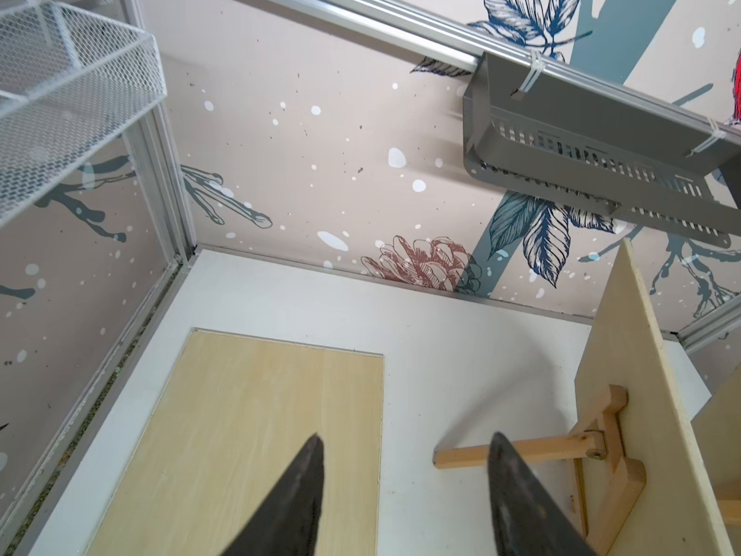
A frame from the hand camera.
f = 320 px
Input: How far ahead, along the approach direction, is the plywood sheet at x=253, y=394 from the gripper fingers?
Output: 10.4 in
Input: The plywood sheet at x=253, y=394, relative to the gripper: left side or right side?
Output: left
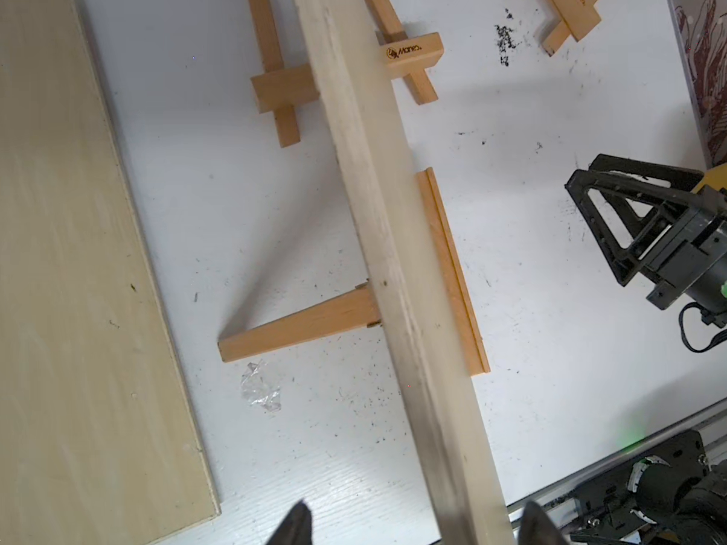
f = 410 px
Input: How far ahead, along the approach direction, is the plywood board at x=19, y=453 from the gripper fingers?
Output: 6.5 in
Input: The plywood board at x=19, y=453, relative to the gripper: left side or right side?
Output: left
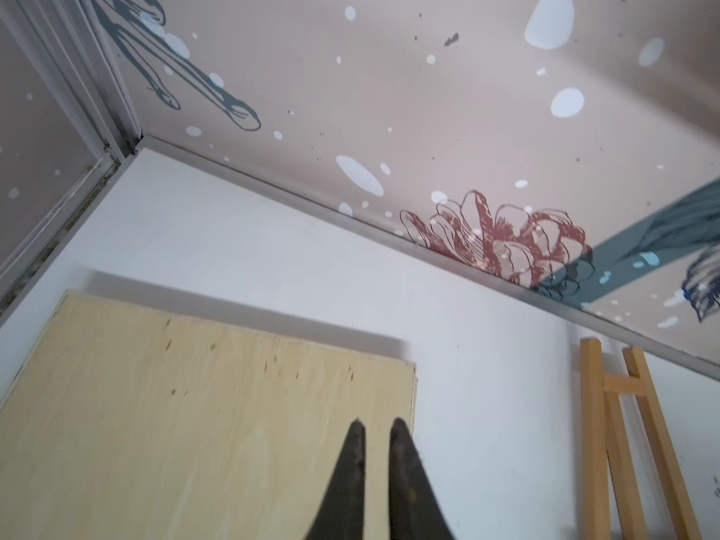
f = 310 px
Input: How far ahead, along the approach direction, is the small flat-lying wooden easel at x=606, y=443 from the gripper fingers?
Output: 6.6 in
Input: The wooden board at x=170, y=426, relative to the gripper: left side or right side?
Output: left
